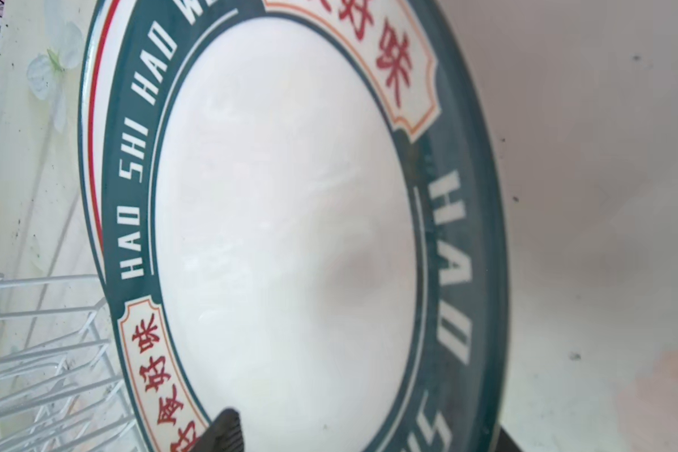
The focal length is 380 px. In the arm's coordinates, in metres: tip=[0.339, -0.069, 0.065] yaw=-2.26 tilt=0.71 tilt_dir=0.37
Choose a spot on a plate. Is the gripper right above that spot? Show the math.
Plate: at (297, 219)
Spot straight below the gripper: (399, 380)
Error right in the picture ≈ -0.044 m
Error up in the picture ≈ 0.041 m
Picture right, in the arm's axes = (cos(yaw), sin(yaw)) = (cos(-2.26), sin(-2.26)) = (-0.636, -0.772)
Picture up, in the arm's axes = (-sin(yaw), cos(yaw)) = (0.772, -0.636)
Move = error right · picture right + error up · picture up = -0.044 · (-0.636, -0.772) + 0.041 · (0.772, -0.636) = (0.060, 0.008) m
New position = tip + move = (0.339, -0.069) + (0.060, 0.008) = (0.399, -0.061) m
Distance to move = √(0.060² + 0.008²) = 0.061 m
Lined up (within 0.02 m)? 0.061 ≥ 0.02, so no
